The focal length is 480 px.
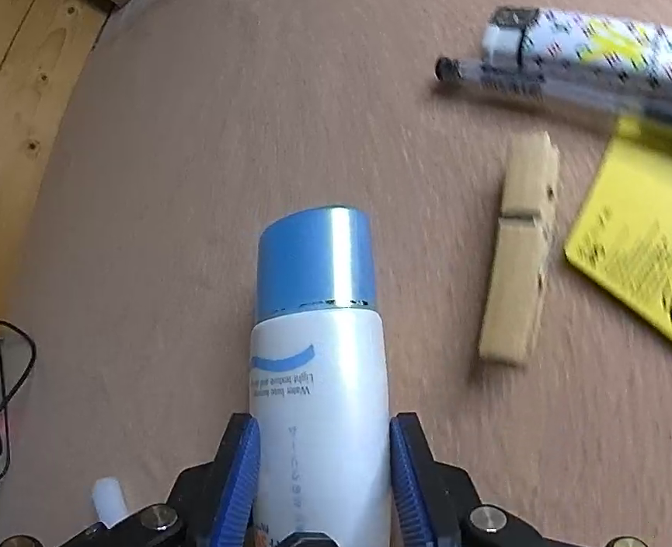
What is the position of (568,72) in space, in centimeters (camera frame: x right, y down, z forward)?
(6.2, -5.4, 11.0)

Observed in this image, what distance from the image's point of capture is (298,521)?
0.105 meters

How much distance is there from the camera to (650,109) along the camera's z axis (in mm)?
95

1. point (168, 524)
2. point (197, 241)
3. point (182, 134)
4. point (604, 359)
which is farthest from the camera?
point (182, 134)

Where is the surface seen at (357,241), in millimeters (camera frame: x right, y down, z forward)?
(6, -9, 131)

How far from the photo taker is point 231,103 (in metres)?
0.219

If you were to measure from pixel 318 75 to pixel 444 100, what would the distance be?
0.205ft

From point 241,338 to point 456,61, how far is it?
0.401 feet

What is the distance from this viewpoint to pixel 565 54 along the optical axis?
110 mm

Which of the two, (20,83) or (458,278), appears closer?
(458,278)

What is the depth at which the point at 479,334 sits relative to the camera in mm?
121

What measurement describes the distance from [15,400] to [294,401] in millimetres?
362

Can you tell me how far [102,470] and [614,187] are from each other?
26.2 cm

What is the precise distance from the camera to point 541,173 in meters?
0.114

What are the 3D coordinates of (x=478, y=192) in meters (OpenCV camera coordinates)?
(0.040, -0.023, 0.130)

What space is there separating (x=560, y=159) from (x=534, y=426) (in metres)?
0.070

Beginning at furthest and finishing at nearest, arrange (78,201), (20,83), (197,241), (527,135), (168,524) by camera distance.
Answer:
(20,83) > (78,201) > (197,241) > (527,135) > (168,524)

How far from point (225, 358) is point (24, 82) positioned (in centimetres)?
41.6

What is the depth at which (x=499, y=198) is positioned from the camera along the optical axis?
12.6cm

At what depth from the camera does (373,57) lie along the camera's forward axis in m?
0.168

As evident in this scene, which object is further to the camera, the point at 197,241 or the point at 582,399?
the point at 197,241

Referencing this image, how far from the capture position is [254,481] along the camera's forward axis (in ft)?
0.354

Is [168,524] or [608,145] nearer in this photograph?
[168,524]
